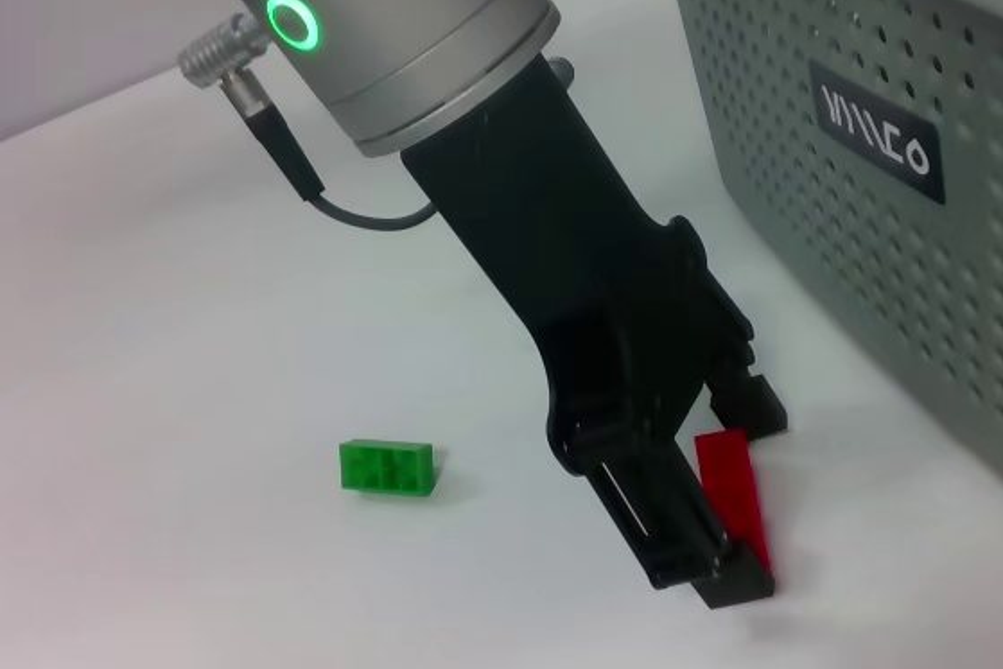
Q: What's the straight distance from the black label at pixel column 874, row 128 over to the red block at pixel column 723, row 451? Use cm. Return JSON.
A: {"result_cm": 11.0}
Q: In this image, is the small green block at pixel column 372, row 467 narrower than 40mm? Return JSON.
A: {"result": true}
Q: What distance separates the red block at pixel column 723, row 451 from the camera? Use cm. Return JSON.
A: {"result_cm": 33.1}
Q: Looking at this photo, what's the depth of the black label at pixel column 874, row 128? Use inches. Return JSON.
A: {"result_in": 10.8}
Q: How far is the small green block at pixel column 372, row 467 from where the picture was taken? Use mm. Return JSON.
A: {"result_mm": 371}
